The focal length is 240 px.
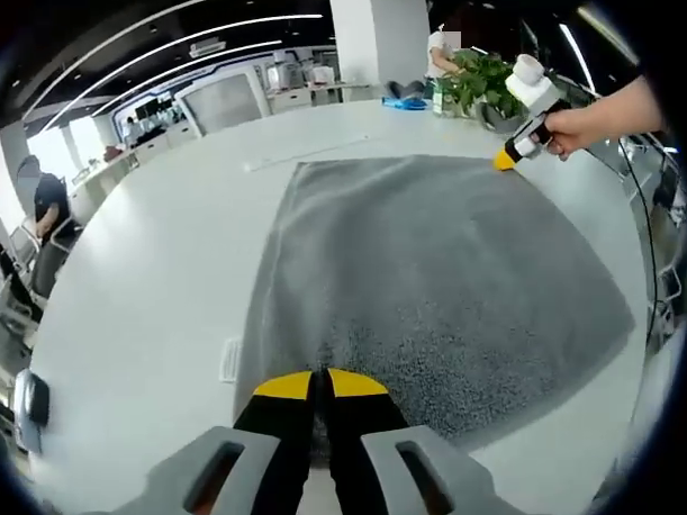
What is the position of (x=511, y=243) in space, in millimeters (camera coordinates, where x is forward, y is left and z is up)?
(180, -155, 14)

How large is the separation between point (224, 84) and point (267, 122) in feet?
1.264

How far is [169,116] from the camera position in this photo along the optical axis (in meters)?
3.521

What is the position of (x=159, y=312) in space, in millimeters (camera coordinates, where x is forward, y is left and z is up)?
(154, 155, -46)

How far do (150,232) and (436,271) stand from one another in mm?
346

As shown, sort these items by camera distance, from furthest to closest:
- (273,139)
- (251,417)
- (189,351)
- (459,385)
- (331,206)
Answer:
(273,139)
(331,206)
(189,351)
(459,385)
(251,417)

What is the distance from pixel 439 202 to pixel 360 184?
0.271 ft

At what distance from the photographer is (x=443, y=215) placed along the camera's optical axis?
20.6 cm

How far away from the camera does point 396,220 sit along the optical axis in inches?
7.89

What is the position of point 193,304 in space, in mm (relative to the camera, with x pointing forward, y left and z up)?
(160, 118, -37)

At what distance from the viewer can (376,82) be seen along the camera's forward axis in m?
2.575

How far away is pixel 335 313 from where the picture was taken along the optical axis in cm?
14.1

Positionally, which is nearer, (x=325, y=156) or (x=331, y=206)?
(x=331, y=206)

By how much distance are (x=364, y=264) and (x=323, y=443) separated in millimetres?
117

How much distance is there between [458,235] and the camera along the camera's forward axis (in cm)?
18.6

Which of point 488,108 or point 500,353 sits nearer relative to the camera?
point 500,353

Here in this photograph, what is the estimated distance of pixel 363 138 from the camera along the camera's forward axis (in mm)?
424

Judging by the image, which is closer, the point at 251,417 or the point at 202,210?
the point at 251,417

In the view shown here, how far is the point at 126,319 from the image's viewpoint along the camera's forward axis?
0.145 m

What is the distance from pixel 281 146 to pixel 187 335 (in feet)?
1.321

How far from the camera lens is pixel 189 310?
0.155 metres

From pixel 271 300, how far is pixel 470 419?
144 mm

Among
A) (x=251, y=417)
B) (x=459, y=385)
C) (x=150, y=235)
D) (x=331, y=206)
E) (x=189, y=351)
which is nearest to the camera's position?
(x=251, y=417)
